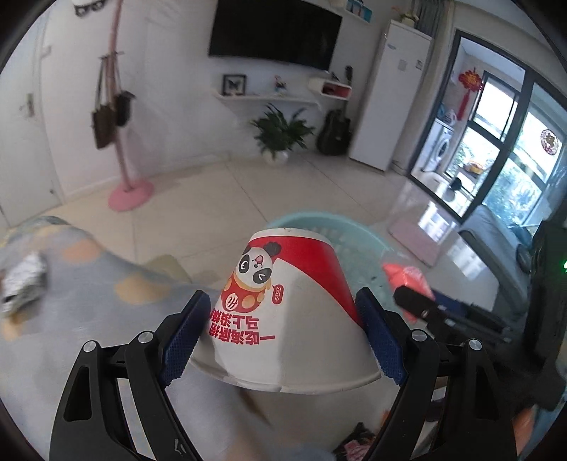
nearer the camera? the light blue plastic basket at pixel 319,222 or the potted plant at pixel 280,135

The light blue plastic basket is closer to the camera.

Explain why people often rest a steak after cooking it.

Resting a steak helps it hold on to more of its juices when it is cut.

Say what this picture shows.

It shows a black gripper holding a red and white package in a home with a tiled floor.

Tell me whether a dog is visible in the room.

No, there is no dog in view.

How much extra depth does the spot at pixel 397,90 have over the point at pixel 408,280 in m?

Looks like 1.40 m.

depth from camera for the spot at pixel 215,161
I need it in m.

Estimated at 1.71 m.

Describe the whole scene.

A black gripper holds a red and white package with a cartoon character in a bright home interior. A light blue basket sits behind it, and a table with a spotted grey covering is on the left. Farther back are a wall-mounted TV, a green plant, a guitar, a tall white fridge and large glass doors.

